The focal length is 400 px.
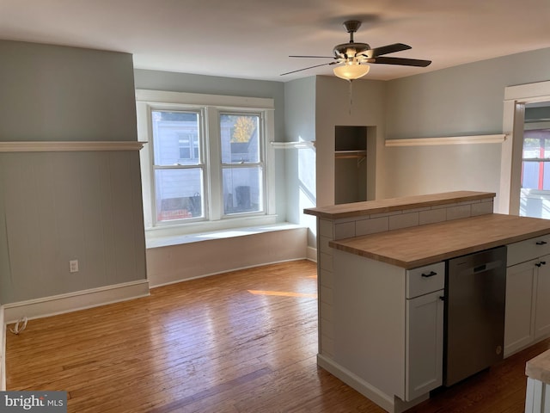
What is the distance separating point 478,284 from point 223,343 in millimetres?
1864

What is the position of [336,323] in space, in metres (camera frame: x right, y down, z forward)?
(0.39, 0.74, 2.53)

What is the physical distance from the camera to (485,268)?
7.68 ft

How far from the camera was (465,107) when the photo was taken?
4688mm

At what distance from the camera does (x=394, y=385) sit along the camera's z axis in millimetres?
2154

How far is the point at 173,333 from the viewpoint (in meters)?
3.29

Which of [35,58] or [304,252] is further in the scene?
[304,252]

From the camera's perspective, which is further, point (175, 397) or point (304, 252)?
point (304, 252)

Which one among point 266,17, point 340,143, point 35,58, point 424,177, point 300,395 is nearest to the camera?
point 300,395

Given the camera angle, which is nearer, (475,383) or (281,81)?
(475,383)

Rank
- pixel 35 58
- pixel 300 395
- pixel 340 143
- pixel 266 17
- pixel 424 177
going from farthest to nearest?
pixel 340 143 > pixel 424 177 > pixel 35 58 > pixel 266 17 > pixel 300 395

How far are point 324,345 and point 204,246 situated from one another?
96.4 inches

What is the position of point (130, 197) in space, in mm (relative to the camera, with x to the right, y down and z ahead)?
(-1439, -90, 3967)

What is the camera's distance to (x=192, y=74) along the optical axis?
4.88 meters

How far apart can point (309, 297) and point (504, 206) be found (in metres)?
2.33

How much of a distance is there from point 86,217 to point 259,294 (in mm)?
1862

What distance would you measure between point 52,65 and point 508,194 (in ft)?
15.3

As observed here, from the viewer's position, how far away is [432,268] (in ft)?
6.87

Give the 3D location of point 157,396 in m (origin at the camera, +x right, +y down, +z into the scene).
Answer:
(-0.71, 1.15, 2.42)

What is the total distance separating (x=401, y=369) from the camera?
2.10 m

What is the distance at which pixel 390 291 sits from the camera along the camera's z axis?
2.11m

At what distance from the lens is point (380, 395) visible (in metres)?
2.26

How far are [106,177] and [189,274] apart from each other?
59.9 inches
